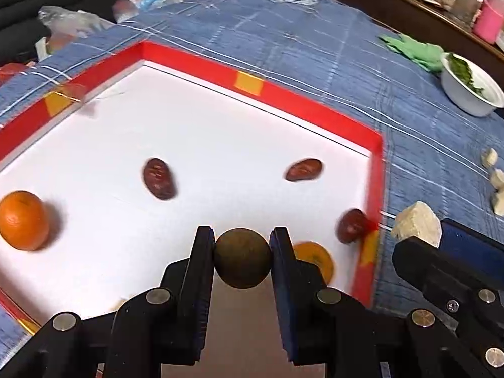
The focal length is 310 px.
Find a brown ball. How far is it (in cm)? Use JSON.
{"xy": [241, 258], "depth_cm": 10.6}
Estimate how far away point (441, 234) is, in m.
0.116
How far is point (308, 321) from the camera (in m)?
0.074
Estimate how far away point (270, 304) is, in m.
0.160
